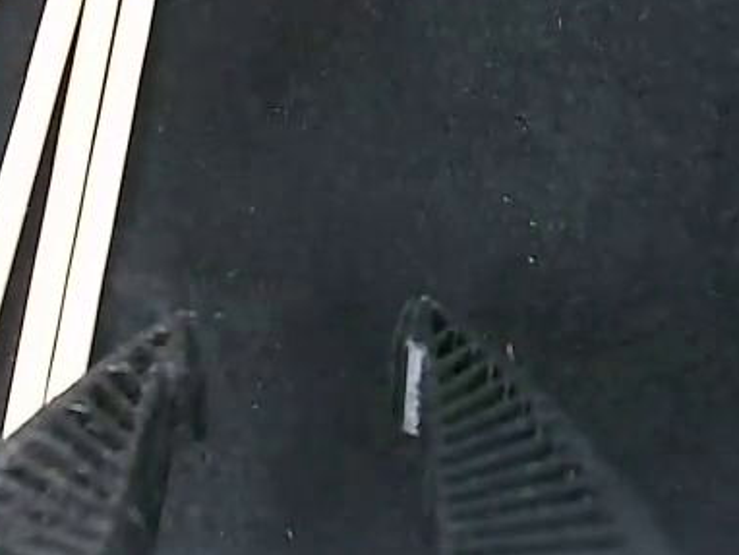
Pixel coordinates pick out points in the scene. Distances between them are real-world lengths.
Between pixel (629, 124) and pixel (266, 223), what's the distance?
Approx. 7.1 centimetres.
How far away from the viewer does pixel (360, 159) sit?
Approx. 16.2 centimetres.
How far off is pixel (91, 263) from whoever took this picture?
Approx. 15.0 centimetres.
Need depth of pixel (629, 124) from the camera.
Approx. 17.0 centimetres.
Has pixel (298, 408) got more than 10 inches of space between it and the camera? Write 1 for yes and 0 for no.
0
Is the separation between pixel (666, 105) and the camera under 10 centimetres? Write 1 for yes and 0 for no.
0
